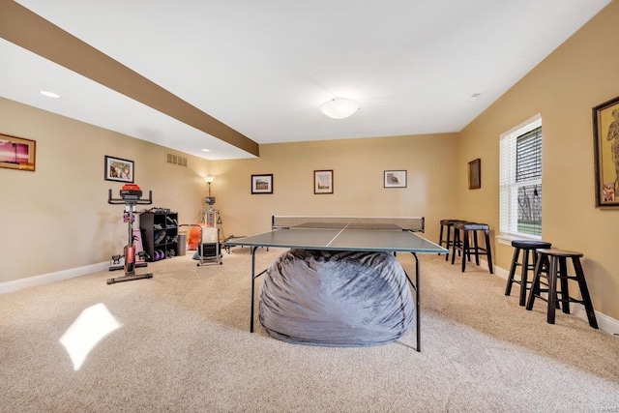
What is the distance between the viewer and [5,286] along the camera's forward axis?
116 inches

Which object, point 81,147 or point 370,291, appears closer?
point 370,291

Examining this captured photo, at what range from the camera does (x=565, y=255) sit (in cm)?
204

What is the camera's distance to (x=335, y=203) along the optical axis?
5.89 meters

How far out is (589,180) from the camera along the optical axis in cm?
213

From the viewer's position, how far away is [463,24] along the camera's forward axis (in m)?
2.13

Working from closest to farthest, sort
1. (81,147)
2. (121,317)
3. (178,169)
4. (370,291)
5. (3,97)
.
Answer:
(370,291) < (121,317) < (3,97) < (81,147) < (178,169)

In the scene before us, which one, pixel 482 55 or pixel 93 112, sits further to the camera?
pixel 93 112

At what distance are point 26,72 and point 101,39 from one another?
0.83 metres

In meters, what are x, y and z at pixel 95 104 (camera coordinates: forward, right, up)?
(3.12, -2.76, 1.31)

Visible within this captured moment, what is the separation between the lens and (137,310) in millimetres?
2432

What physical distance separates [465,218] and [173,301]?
5167 millimetres

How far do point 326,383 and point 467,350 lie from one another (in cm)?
108

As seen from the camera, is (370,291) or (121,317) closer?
(370,291)

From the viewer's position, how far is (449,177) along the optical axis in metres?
5.34

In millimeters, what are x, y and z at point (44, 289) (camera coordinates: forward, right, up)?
(3051, -3343, -1047)

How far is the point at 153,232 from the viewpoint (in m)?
4.59

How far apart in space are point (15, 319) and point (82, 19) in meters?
2.75

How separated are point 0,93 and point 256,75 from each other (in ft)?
9.81

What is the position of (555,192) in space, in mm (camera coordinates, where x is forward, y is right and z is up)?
(2510, 2550, 140)

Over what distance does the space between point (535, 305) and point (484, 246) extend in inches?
66.0

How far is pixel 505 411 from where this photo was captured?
1.23 meters

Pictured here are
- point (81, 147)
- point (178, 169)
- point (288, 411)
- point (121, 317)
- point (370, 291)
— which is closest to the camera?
point (288, 411)
